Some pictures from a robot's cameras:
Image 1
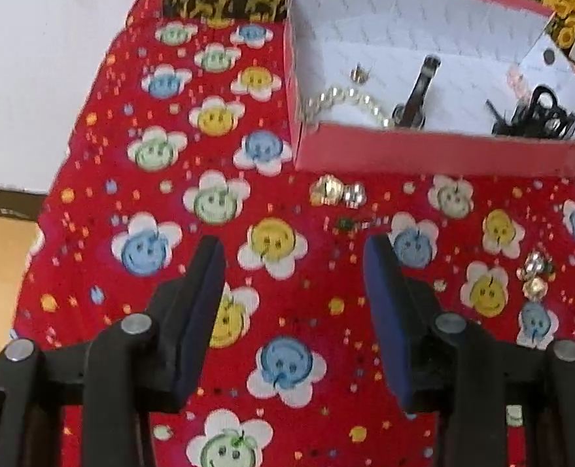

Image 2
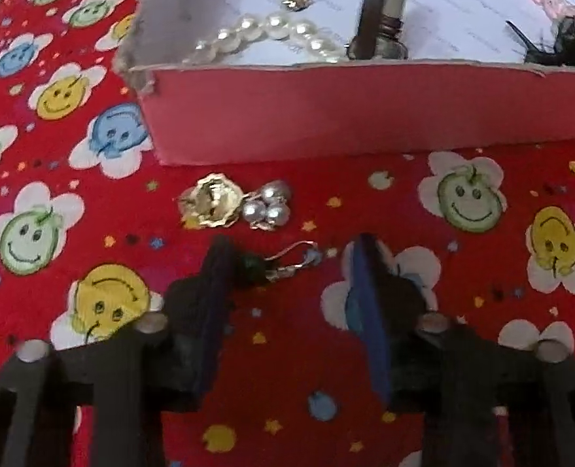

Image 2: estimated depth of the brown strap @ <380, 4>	12 centimetres
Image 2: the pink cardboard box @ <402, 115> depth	12 centimetres
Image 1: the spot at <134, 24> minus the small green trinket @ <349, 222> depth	8 centimetres
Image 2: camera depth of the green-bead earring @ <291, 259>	13 centimetres
